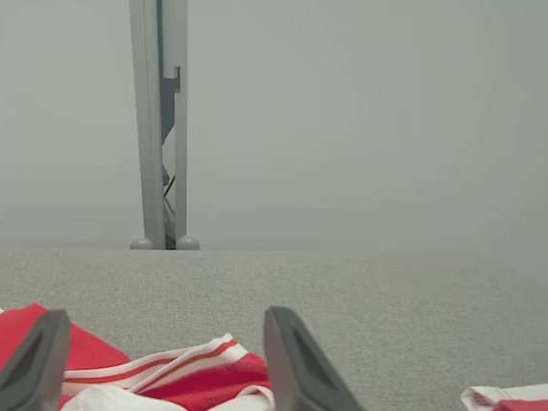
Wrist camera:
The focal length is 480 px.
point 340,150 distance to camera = 770 mm
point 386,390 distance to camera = 316 mm
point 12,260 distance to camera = 430 mm
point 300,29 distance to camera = 698 mm
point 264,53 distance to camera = 702 mm
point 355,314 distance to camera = 399 mm
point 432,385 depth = 329 mm
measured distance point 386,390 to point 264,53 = 510 mm
